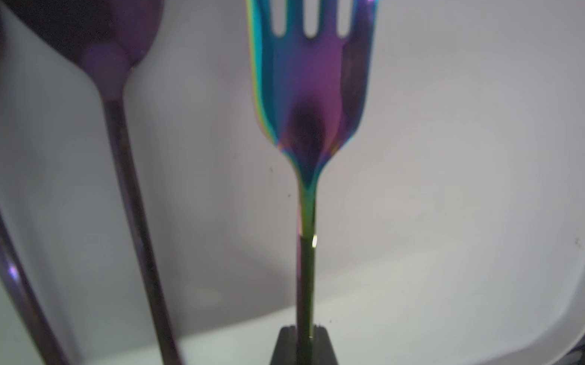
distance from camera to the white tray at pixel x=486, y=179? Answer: 12.0 cm
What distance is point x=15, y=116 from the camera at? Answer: 6.7 cm
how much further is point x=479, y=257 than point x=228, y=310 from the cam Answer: 2.9 cm
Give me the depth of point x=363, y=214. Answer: 10.7 cm
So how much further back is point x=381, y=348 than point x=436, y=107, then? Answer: 3.3 cm
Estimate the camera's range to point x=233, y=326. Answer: 10.6 cm
